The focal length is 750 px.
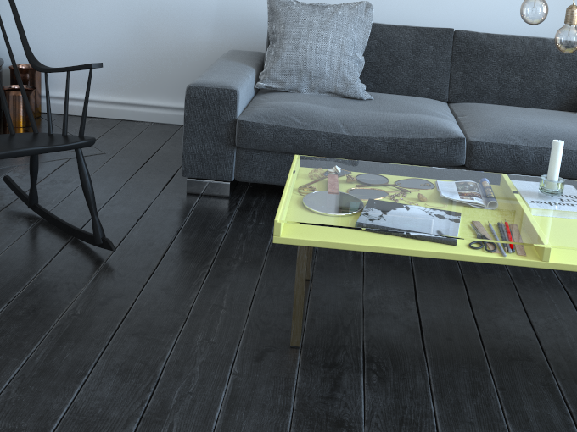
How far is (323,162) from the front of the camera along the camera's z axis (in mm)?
12236

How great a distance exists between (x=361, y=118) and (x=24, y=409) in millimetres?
1836

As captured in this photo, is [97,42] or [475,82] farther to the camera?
[97,42]

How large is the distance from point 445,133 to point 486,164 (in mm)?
208

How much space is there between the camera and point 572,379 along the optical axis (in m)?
2.08

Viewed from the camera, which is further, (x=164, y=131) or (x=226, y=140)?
(x=164, y=131)

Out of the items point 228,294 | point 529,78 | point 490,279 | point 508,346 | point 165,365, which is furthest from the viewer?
point 529,78

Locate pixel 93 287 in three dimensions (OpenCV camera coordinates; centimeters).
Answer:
(-60, 22, 241)

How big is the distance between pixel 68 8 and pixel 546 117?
8.68 ft

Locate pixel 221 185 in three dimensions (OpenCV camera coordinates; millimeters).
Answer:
(-283, -134, 3212)

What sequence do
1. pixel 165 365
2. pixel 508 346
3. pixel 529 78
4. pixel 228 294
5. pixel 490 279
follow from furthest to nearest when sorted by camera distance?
pixel 529 78 → pixel 490 279 → pixel 228 294 → pixel 508 346 → pixel 165 365

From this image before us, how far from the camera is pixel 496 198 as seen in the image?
11.2 metres

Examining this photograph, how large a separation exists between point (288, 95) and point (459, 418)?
190 cm

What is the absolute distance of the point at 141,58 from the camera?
13.8 ft

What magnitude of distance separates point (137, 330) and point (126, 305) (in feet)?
0.51

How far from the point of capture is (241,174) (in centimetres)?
317

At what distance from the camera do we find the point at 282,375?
2.02m

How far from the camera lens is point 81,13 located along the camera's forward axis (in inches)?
163

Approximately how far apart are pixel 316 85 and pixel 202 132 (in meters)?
0.64

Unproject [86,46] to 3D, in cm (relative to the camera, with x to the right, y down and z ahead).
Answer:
(-115, -96, 421)

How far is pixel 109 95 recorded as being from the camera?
4302 millimetres

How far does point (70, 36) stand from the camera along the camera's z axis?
13.8ft

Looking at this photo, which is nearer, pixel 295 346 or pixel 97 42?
pixel 295 346
